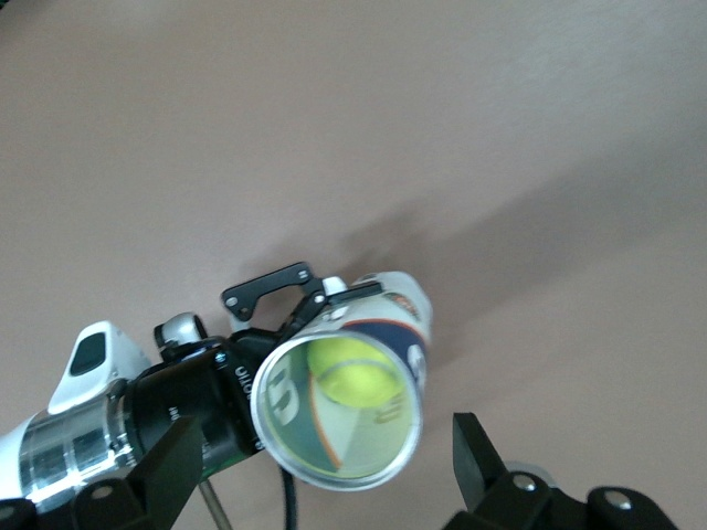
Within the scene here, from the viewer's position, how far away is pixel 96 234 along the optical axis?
45.6cm

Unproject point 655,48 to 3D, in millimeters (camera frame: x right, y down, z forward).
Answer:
(225, -164, 318)

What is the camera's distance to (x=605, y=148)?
0.341 m

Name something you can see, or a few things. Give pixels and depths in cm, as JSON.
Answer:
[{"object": "tennis ball", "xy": [356, 372], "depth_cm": 25.0}]

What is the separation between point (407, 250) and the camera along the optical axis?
391 mm

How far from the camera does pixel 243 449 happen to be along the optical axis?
0.906 feet

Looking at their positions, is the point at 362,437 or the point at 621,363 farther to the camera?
the point at 621,363

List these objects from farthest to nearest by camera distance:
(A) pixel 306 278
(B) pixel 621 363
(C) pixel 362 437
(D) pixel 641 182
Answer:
(B) pixel 621 363
(D) pixel 641 182
(A) pixel 306 278
(C) pixel 362 437

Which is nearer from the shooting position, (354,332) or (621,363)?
(354,332)

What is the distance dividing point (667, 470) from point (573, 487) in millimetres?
82

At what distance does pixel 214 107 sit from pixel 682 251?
1.392ft

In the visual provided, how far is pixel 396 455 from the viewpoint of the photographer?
0.219m

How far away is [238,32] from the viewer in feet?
1.245

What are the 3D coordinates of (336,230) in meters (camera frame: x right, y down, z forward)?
(-0.019, -0.034, 0.400)

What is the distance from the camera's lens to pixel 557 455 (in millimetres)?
406

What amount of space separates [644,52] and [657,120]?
5.2cm

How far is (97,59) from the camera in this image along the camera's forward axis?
1.354 feet

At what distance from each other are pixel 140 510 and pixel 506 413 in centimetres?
37.6
